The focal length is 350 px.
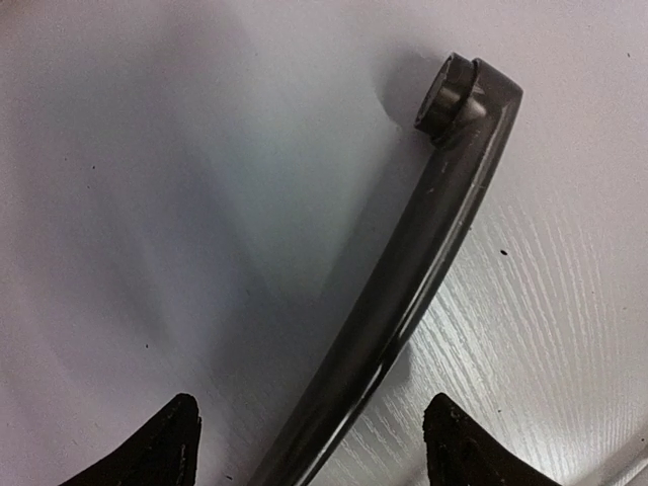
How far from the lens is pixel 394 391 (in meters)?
0.108

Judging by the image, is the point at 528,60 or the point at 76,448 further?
the point at 76,448

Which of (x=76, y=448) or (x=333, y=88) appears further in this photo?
(x=76, y=448)

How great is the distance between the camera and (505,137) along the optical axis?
7.5 centimetres

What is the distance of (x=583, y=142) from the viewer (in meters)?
0.095

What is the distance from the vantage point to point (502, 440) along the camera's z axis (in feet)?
0.364

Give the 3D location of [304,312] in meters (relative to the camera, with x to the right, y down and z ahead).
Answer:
(-0.003, 0.023, 0.104)

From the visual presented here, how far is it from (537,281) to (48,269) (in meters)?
0.179

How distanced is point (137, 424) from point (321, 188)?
4.59 inches

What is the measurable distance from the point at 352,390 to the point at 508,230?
7.0 cm

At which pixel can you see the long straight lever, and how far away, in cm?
(400,294), 8.4 cm

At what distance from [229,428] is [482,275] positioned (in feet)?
0.340

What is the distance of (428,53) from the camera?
0.093 m

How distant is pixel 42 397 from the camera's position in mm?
113

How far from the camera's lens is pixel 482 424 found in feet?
0.360

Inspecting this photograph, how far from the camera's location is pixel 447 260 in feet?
0.263

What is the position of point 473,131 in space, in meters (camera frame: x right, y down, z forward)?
(0.039, -0.026, 0.076)
